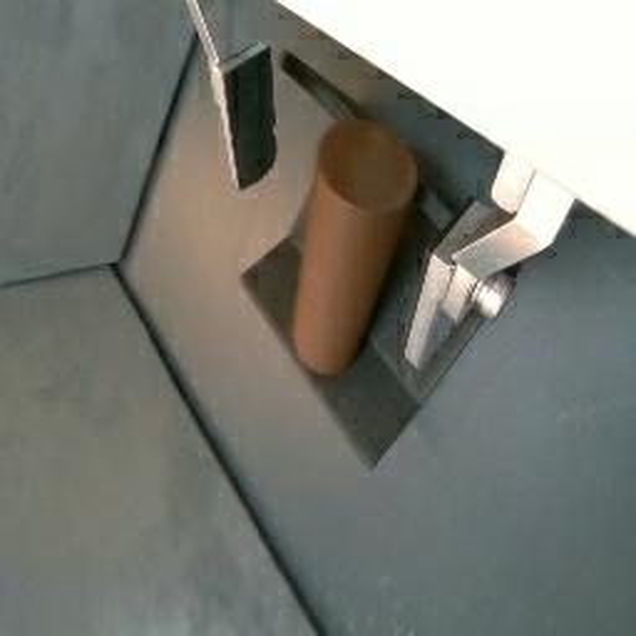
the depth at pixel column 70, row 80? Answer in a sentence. That's 301 mm.
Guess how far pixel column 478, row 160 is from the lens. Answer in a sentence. It's about 203 mm away.
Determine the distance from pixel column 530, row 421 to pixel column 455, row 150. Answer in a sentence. It's about 114 mm.
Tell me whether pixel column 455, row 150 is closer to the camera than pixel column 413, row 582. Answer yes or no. yes
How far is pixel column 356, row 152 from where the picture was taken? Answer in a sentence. I'd say 152 mm.
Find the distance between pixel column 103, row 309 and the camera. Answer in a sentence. It's about 361 mm away.
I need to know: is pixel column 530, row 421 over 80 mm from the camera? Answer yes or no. yes
